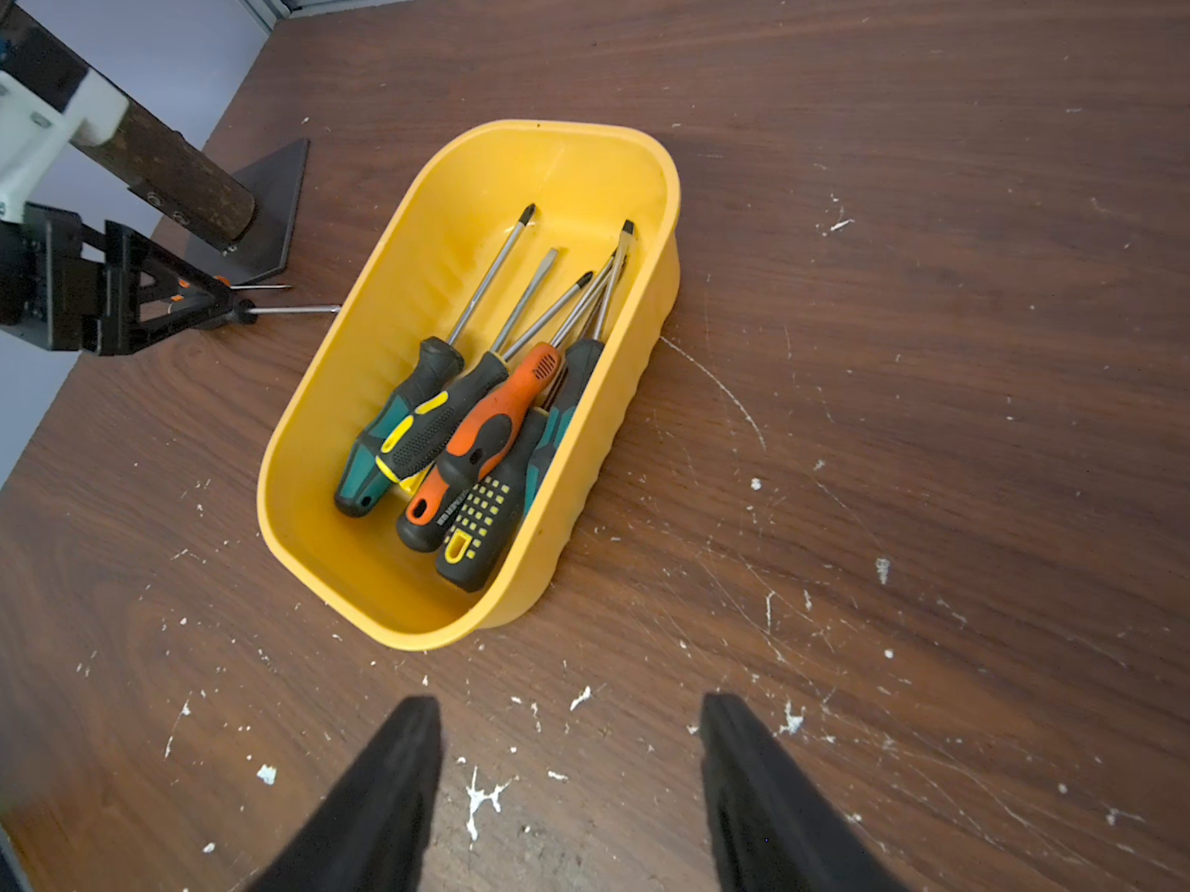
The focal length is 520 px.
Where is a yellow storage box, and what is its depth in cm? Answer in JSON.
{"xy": [598, 175], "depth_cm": 28.4}
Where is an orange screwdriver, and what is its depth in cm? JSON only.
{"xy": [485, 436], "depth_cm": 25.7}
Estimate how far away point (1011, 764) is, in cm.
18.0
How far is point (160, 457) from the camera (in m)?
0.44
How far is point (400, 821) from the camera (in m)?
0.08
